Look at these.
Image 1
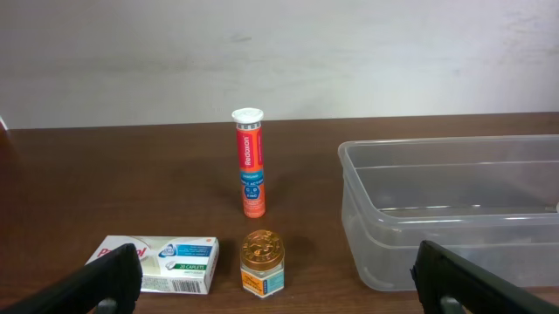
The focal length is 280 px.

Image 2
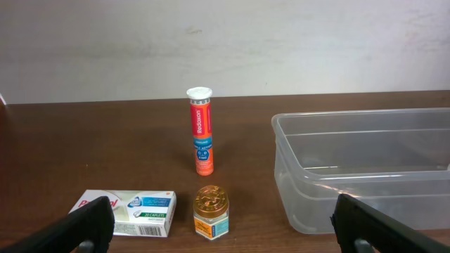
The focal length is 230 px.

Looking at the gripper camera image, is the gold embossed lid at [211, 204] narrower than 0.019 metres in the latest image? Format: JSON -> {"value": false}
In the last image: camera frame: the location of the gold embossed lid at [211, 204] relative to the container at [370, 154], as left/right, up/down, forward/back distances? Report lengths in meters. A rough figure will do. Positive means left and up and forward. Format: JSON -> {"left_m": 0.24, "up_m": -0.04, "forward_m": -0.11}
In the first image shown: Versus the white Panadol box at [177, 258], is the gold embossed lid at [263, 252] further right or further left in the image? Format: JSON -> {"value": "right"}
